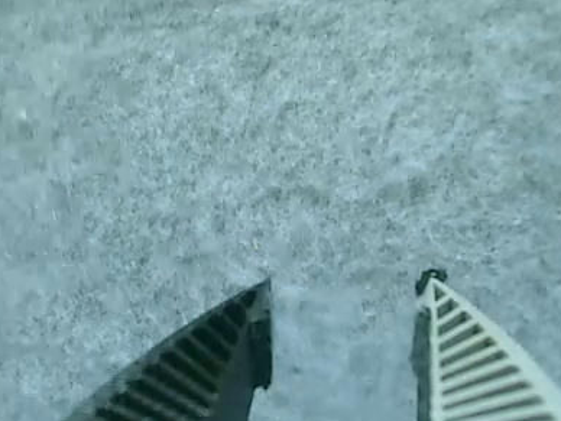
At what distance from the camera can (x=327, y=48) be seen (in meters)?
0.186

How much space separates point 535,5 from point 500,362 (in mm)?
104

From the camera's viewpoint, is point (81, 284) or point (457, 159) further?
point (81, 284)

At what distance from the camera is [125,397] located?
0.322 ft

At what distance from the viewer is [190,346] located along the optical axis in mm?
112

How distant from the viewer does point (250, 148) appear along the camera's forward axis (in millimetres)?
188

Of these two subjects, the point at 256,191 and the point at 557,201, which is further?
the point at 256,191

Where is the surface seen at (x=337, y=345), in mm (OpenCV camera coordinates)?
(14, 34, 165)

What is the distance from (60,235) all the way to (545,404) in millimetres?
160

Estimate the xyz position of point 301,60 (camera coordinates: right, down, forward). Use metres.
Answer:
(0.006, -0.044, 0.188)

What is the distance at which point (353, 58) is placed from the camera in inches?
7.16

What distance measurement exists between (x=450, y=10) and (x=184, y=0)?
8.6 centimetres

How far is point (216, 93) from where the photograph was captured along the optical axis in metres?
0.198

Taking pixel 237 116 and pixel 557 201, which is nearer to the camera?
pixel 557 201

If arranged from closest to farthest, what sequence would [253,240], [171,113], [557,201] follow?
[557,201] < [253,240] < [171,113]

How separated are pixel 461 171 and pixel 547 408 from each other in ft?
0.268

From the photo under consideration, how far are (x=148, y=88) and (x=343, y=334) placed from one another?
0.331 ft

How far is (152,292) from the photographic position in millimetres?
190

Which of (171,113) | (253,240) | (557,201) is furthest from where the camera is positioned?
(171,113)

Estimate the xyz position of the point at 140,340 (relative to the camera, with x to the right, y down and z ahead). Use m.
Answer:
(-0.040, 0.037, 0.189)

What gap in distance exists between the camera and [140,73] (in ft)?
0.692

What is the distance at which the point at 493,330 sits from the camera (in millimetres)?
110

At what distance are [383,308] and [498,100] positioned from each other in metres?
0.060
